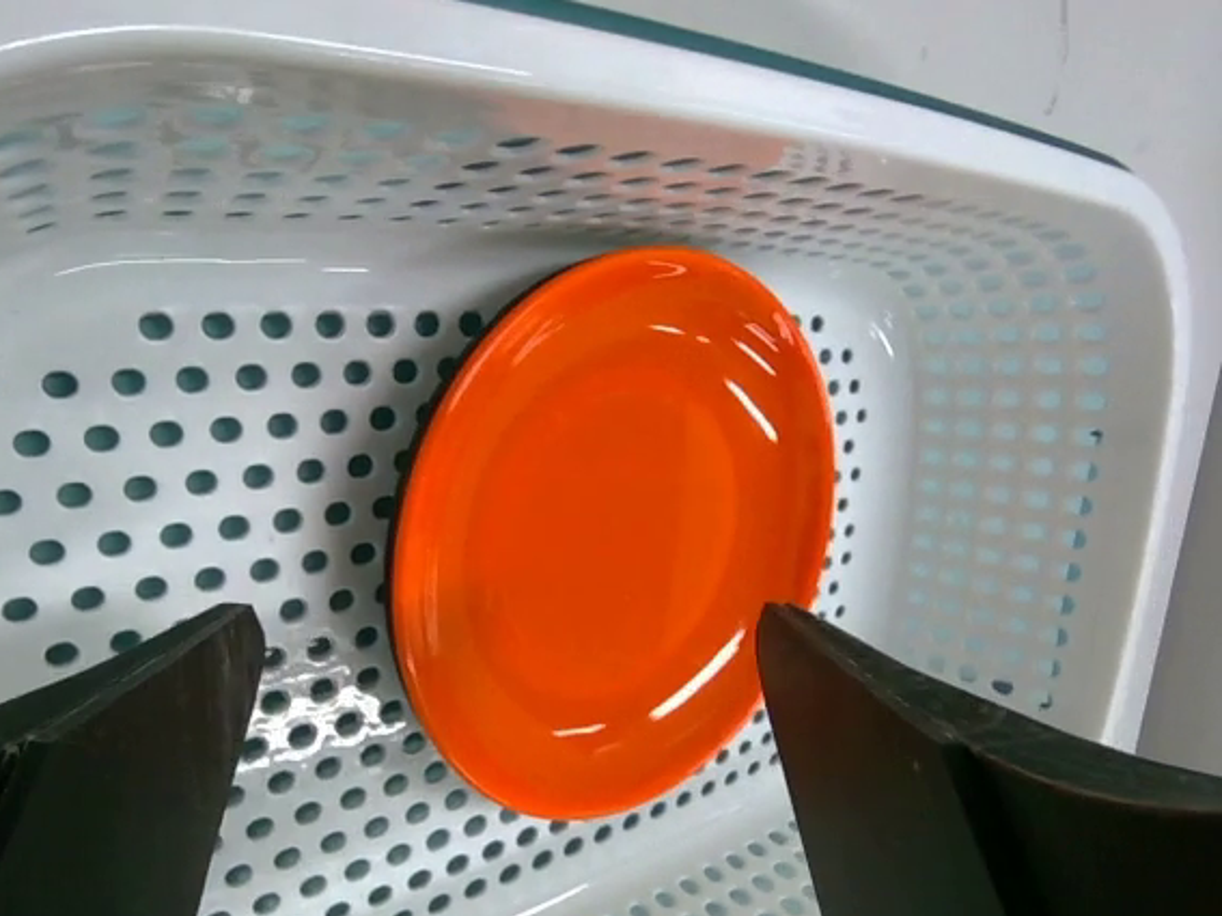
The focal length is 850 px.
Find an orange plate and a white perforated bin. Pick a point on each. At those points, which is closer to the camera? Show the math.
Orange plate: at (621, 486), depth ≈ 22.4 cm
White perforated bin: at (171, 270), depth ≈ 16.1 cm
Comparison: 16.1 < 22.4
Answer: white perforated bin
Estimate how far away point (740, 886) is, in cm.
28.2
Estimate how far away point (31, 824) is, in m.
0.08
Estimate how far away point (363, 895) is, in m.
0.22
